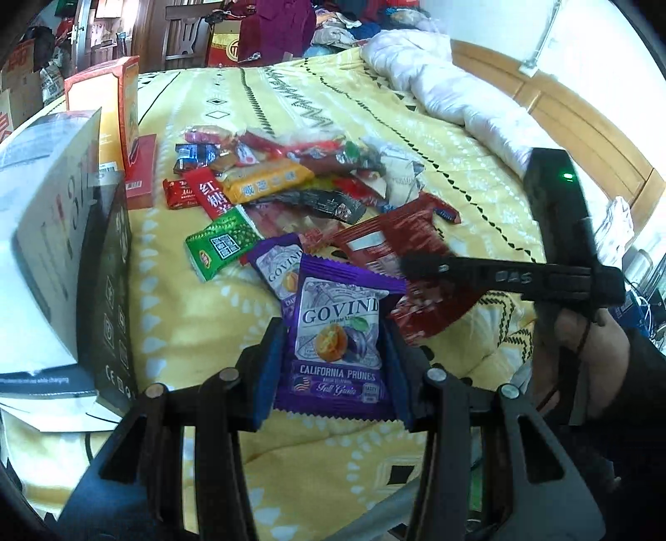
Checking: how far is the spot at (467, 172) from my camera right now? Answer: about 50 cm
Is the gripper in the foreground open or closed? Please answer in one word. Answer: Open
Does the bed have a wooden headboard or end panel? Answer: Yes, it does.
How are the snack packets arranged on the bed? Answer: They are heaped together in a loose pile.
